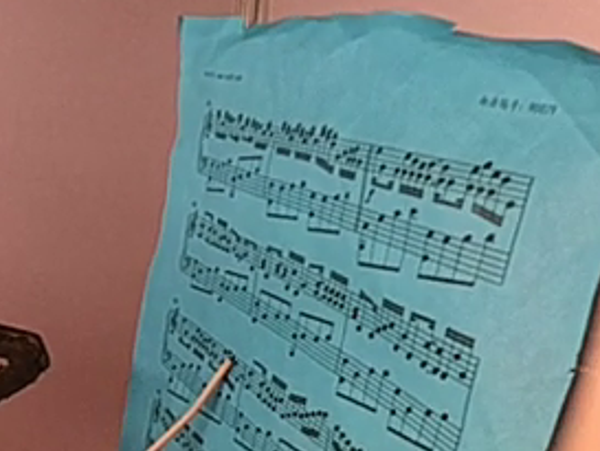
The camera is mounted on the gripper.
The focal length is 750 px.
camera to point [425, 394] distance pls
165 mm

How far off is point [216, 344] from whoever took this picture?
263 mm

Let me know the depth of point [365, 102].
196 mm

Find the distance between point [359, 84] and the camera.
199 mm

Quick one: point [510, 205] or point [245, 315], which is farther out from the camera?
Point [245, 315]

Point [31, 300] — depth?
766 mm

